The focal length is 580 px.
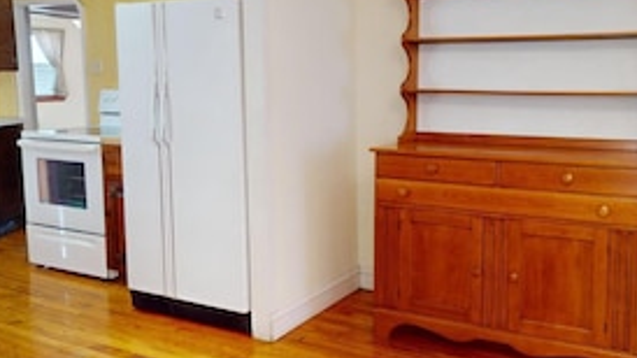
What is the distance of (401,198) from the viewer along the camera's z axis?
9.16ft

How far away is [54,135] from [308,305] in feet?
7.04

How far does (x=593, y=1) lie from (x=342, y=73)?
1445mm

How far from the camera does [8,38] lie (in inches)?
219

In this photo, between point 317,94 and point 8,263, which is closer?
point 317,94

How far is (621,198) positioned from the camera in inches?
88.9

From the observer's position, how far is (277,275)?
122 inches

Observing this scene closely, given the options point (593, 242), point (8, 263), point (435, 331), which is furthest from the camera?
point (8, 263)

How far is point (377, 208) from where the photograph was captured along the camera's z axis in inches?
113

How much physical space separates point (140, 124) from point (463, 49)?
6.03 ft

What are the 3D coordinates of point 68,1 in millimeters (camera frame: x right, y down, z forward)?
(-2008, -1499, 5150)

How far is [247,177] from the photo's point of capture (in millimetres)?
3072

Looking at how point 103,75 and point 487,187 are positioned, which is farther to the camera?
point 103,75

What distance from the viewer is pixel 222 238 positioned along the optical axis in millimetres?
3220

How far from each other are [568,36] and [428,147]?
2.88 feet

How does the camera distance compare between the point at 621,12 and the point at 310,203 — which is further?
the point at 310,203

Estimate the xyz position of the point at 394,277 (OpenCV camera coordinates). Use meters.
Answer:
(0.40, 0.48, 2.89)

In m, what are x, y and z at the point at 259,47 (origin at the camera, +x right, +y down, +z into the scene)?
(-0.26, -0.65, 2.87)

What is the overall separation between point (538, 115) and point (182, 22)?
6.31 ft

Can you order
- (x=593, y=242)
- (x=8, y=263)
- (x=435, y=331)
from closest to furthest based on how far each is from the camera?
(x=593, y=242) → (x=435, y=331) → (x=8, y=263)

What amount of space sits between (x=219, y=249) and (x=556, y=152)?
1.82 metres

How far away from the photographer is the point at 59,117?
26.1 feet

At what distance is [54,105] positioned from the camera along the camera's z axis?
790cm
